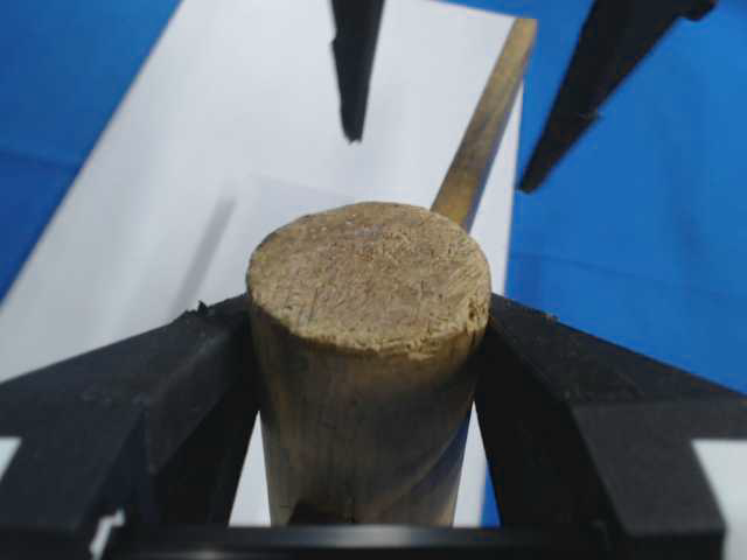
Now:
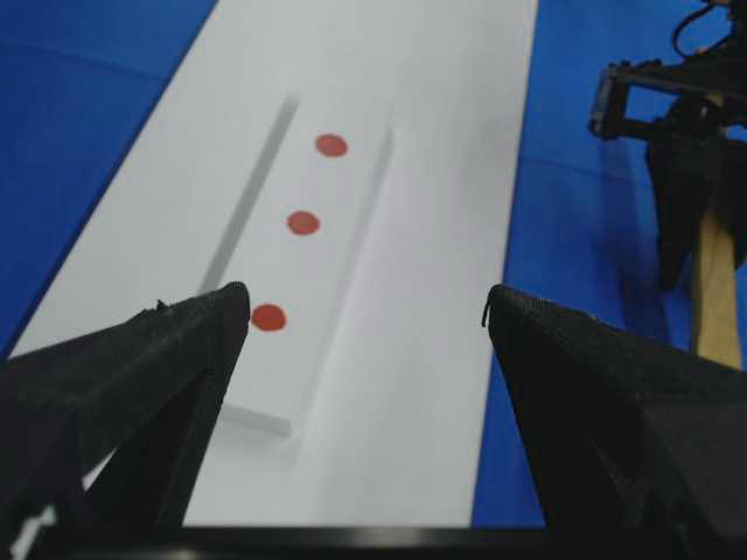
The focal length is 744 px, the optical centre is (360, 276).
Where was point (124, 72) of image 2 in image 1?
[23, 167]
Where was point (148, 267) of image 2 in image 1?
hidden
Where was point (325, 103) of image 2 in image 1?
[266, 206]
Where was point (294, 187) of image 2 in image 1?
hidden
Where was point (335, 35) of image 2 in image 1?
[283, 108]
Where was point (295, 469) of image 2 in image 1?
out of view
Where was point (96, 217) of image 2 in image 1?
out of view
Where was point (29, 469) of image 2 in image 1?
on the gripper
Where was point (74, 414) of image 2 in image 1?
on the gripper
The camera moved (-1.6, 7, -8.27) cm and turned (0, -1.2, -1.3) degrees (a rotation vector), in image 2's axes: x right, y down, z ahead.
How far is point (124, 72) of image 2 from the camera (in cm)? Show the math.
Same point in image 1: (23, 167)
Lens distortion: small
Corrected for the turn = (23, 167) rotated by (0, 1.2, 1.3) degrees = (44, 161)
Disparity in y = 161 - 72 = 89 px
Pixels from centre = 161 - 276 = -115 px
Depth = (focal length · move down - pixels from centre · move ahead) / disparity = (744 · 7 - (-115) · (-8.27)) / 89 = (5208 - 951.05) / 89 = 4256.95 / 89 = 47.8 cm
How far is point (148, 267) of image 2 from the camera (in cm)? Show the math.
Same point in image 1: hidden, so can't triangulate
Depth ≈ 39.0 cm
